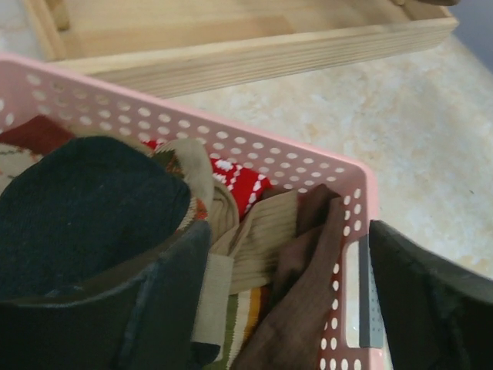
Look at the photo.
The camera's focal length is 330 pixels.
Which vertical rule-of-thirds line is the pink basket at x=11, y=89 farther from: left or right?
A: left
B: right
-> B: right
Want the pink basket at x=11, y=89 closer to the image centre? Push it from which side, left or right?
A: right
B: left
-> B: left
